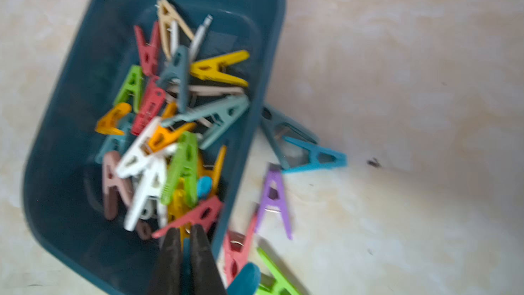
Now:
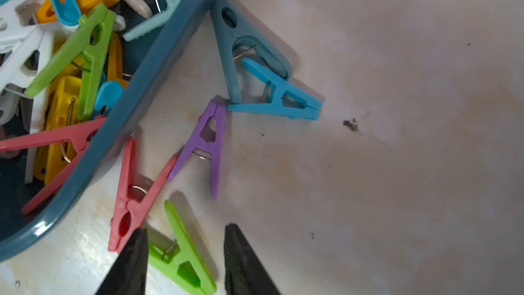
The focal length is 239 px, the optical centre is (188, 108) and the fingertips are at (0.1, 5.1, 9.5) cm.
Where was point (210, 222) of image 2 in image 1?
[292, 257]
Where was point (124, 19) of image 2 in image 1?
[200, 135]
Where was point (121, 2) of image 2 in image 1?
[198, 125]
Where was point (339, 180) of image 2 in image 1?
[378, 205]
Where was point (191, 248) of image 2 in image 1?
[283, 278]
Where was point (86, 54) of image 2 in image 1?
[186, 166]
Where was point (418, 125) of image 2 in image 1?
[424, 152]
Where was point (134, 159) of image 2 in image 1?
[227, 222]
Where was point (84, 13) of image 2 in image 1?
[178, 141]
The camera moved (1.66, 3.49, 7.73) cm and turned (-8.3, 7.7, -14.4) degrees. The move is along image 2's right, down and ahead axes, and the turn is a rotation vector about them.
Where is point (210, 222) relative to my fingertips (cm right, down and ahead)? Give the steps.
In image 1: (292, 257)
Lens distortion: small
Corrected for the turn = (292, 257) rotated by (8.3, -7.7, 14.4) degrees = (219, 223)
Disparity in x = 219 - 210 = 9 px, too small to triangulate
Estimated depth ≈ 13.4 cm
Right of the camera ≈ 1.2 cm
Down from the camera ≈ 6.0 cm
Offset = (right, down, depth) - fingertips = (1.2, 6.0, 13.4) - (0.1, 5.1, 9.5) = (1.1, 0.9, 3.9) cm
Between the fingers? no
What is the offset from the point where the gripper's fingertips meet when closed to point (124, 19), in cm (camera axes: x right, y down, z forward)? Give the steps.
In image 1: (200, 135)
Lens distortion: small, but non-square pixels can throw off triangulation
Estimated depth ≈ 13.4 cm
Right of the camera ≈ -3.6 cm
Down from the camera ≈ -4.7 cm
Offset = (right, down, depth) - fingertips = (-3.6, -4.7, 13.4) - (0.1, 5.1, 9.5) = (-3.7, -9.8, 3.9) cm
Between the fingers? no
